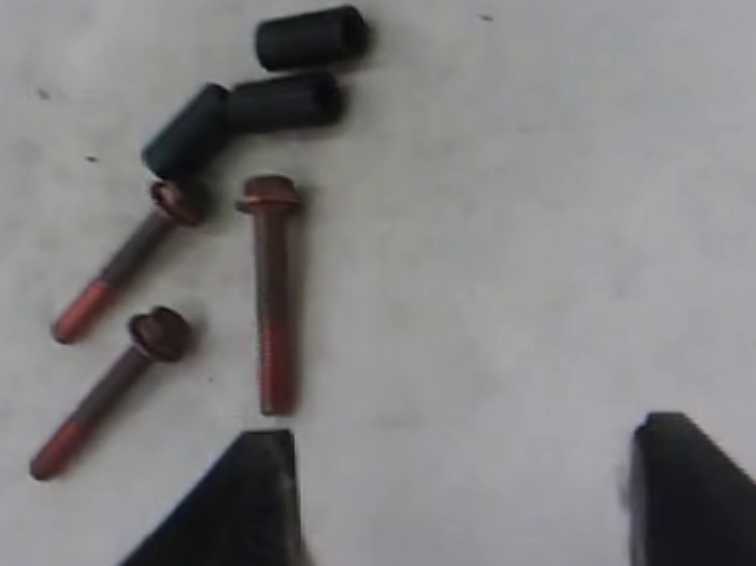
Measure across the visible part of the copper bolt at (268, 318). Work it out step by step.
Physical size ≈ 7.2 cm
Opposite edges: (268, 176), (268, 414)
Size in pixels = 414 − 176 = 238 px
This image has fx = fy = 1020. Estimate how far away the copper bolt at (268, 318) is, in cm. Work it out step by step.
Depth = focal length × physical size / size in pixels = 1020 × 7.2 / 238 = 30.9 cm
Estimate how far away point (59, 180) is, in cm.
37.6
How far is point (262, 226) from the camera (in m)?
0.318
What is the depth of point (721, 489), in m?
0.098
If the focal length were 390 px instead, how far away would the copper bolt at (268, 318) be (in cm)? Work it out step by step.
Depth = focal length × physical size / size in pixels = 390 × 7.2 / 238 = 11.8 cm
